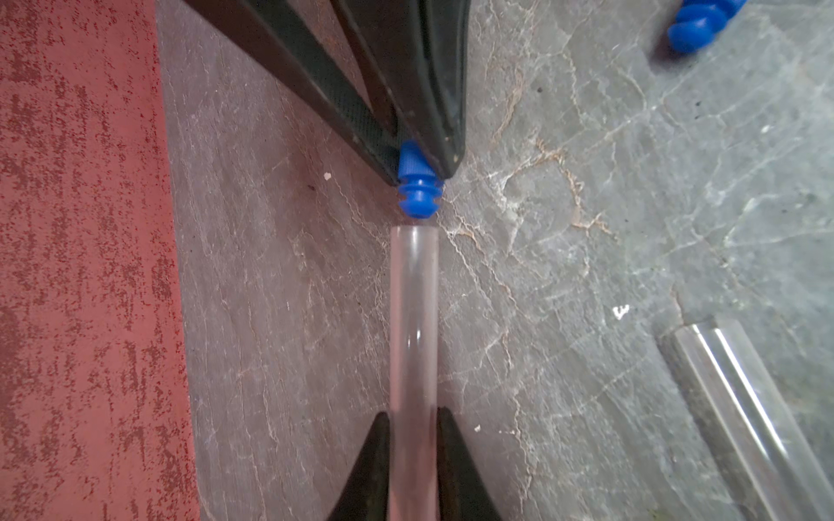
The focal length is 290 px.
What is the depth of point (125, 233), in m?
0.350
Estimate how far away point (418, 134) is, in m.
0.081
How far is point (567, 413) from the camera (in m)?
0.120
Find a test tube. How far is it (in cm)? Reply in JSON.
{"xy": [412, 476], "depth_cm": 9.5}
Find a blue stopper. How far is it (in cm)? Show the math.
Location: (421, 187)
Endpoints: (399, 179), (438, 179)
Span in pixels = 438 - 399 = 39 px
Physical span ~ 1.3 cm
Depth = focal length * physical span / span in pixels = 290 * 1.3 / 39 = 9.7 cm
